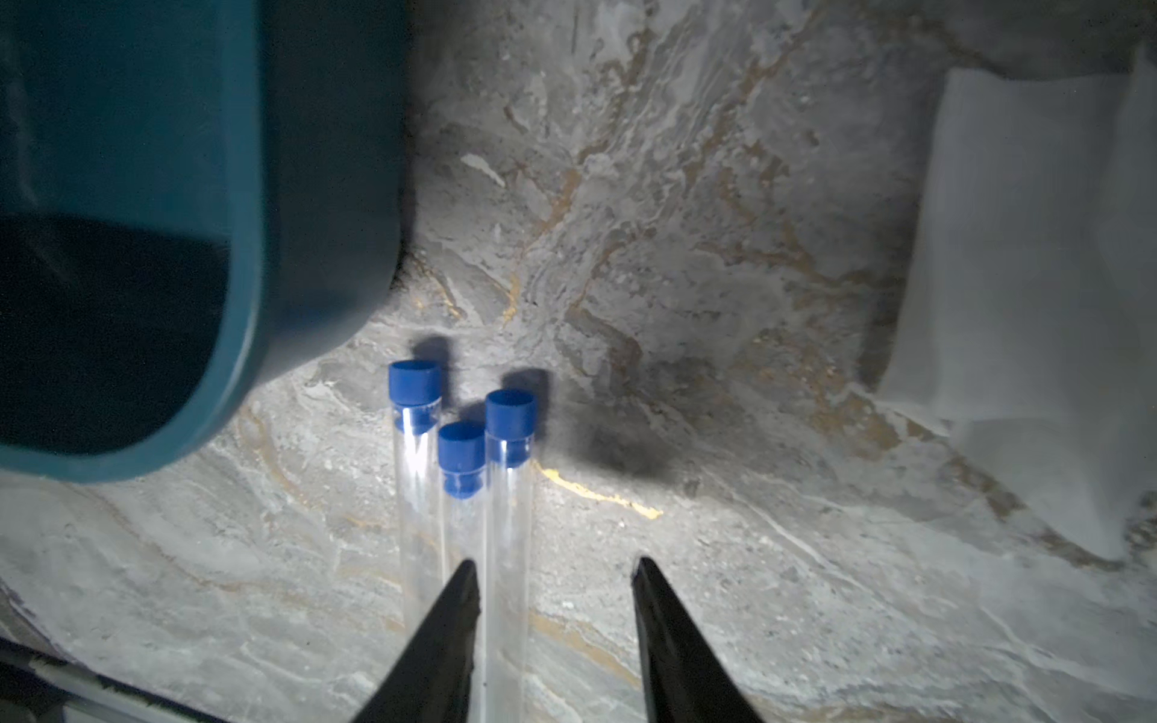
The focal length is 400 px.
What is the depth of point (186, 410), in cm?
7.0
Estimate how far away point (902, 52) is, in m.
0.10
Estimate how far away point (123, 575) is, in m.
0.18
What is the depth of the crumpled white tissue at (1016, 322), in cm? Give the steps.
True size: about 10.0 cm
Opposite edges: (1016, 80), (1016, 494)
Size in pixels = 494 - 80 = 414 px
Distance from the camera = focal length * true size / size in pixels = 400 * 10.0 / 414 = 9.7 cm
